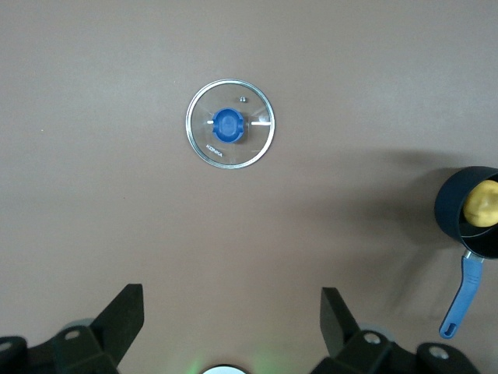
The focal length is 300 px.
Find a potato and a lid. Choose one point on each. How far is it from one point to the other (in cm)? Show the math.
Potato: pixel (482, 202), depth ≈ 55.5 cm
Lid: pixel (231, 125), depth ≈ 53.8 cm
Offset across the image ≈ 48.6 cm
Depth offset = 55.5 - 53.8 = 1.7 cm
Distance = sqrt(offset across the image^2 + depth offset^2) = sqrt(48.6^2 + 1.7^2) = 48.6 cm
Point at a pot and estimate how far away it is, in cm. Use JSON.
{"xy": [450, 208], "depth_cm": 57.0}
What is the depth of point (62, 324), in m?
0.696
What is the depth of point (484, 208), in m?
0.555
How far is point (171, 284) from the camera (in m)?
0.671
